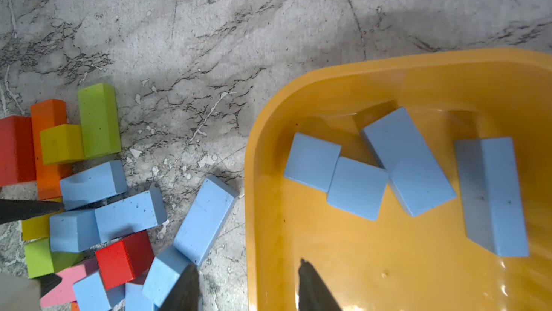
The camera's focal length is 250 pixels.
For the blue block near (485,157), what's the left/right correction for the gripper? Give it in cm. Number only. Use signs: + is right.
13.2
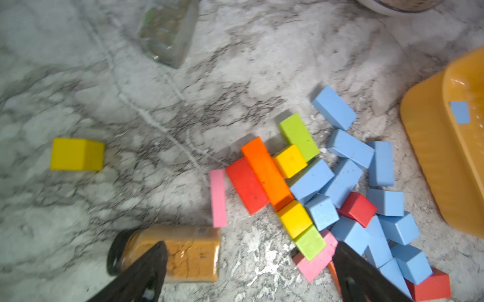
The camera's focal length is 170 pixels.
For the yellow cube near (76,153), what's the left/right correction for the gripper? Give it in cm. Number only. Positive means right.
-17.1
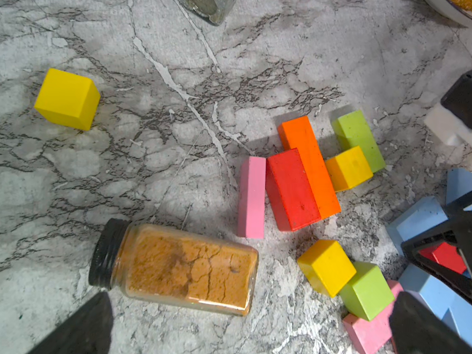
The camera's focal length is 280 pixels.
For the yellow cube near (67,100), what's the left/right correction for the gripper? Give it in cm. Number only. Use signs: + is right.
-12.5
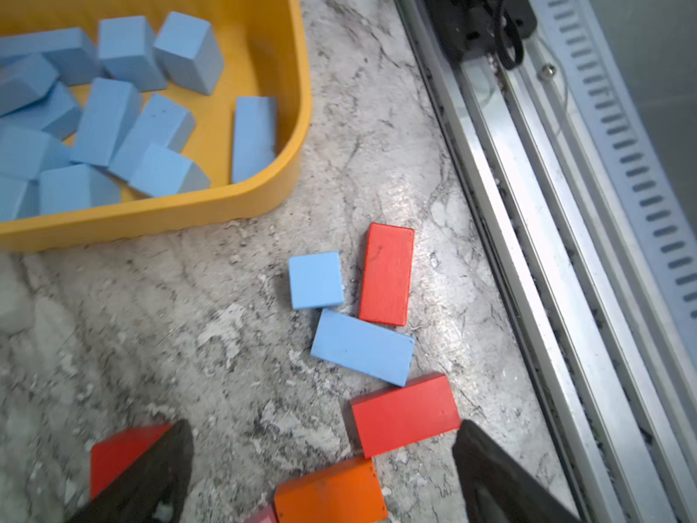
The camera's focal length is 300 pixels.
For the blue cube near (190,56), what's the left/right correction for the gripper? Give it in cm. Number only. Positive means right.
-8.0
